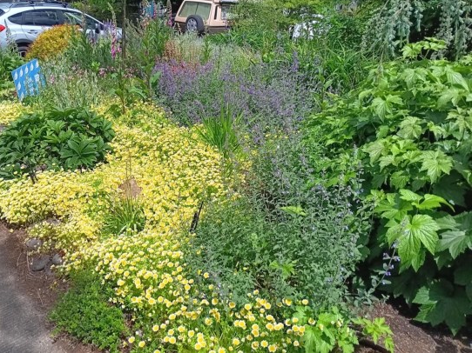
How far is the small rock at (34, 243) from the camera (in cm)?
389.6
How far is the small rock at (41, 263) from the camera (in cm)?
371.1
